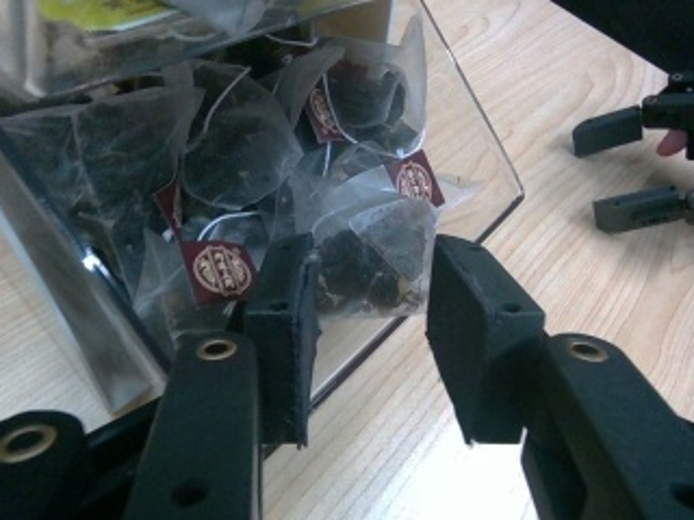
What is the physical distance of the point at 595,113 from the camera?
35.3 centimetres

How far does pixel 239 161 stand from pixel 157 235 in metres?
0.031

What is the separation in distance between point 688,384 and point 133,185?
0.261 m

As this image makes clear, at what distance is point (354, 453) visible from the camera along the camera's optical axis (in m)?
0.174

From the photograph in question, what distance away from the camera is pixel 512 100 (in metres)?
0.335

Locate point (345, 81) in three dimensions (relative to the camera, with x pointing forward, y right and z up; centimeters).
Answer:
(14.8, 0.0, 5.6)

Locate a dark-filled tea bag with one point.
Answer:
(361, 230)

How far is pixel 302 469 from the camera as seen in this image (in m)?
0.167

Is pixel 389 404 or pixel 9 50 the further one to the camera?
pixel 389 404

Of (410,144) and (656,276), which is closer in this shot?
(410,144)

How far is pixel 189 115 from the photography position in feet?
0.390

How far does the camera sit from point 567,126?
1.095ft

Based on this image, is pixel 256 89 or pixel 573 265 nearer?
pixel 256 89

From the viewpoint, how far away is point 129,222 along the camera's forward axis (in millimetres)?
114

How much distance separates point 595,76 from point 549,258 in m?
0.218

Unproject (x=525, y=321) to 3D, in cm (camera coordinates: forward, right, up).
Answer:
(7.5, 2.8, -1.0)

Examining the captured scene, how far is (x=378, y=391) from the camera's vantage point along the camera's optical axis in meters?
0.190

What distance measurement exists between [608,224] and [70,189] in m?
0.267
